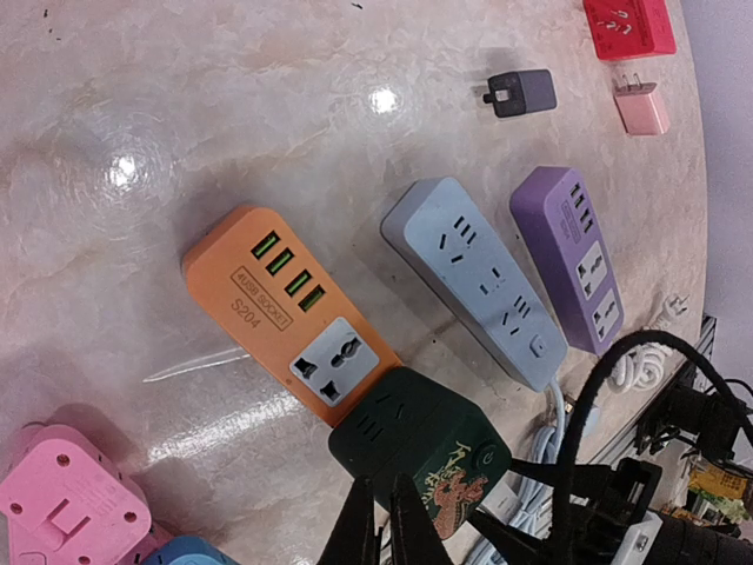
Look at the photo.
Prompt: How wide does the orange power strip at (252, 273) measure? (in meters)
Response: About 0.048 m across.

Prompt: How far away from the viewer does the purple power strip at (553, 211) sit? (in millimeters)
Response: It's 246 mm away.

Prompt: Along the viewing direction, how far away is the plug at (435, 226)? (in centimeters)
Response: Maybe 20.8 cm.

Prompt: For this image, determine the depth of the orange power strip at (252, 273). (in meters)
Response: It's 0.164 m away.

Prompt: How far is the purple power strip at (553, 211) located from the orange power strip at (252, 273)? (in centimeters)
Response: My estimate is 18.7 cm.

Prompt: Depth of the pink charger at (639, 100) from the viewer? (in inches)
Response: 11.5 in from the camera.

